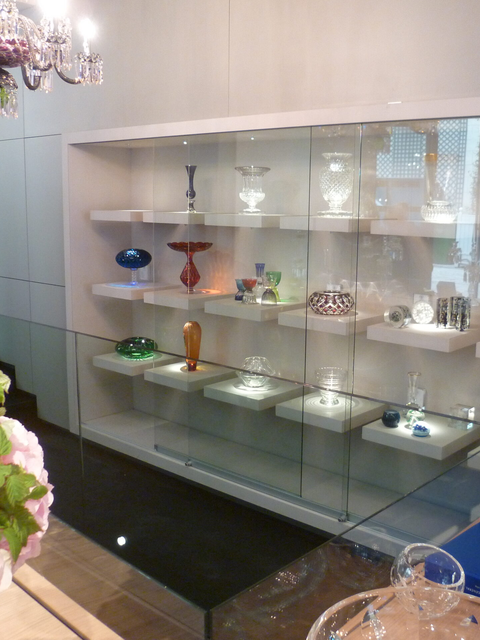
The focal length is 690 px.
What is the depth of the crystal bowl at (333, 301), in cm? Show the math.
Opposite edges: (307, 302), (354, 302)
Physical size: about 23.8 cm
Size in pixels = 354 - 307 = 47 px
Distance from the camera = focal length * physical size / size in pixels = 690 * 23.8 / 47 = 349.4 cm
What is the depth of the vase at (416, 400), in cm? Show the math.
Opposite edges: (414, 371), (412, 428)
Physical size: about 26.4 cm
Size in pixels = sqrt((414 - 412)^2 + (428 - 371)^2) = 57 px
Distance from the camera = focal length * physical size / size in pixels = 690 * 26.4 / 57 = 319.6 cm
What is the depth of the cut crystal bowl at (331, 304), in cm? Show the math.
Opposite edges: (307, 302), (354, 302)
Physical size: about 23.8 cm
Size in pixels = 354 - 307 = 47 px
Distance from the camera = focal length * physical size / size in pixels = 690 * 23.8 / 47 = 349.4 cm
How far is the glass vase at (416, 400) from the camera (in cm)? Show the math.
Opposite edges: (413, 371), (411, 428)
Physical size: about 26.3 cm
Size in pixels = sqrt((413 - 411)^2 + (428 - 371)^2) = 57 px
Distance from the camera = focal length * physical size / size in pixels = 690 * 26.3 / 57 = 318.4 cm
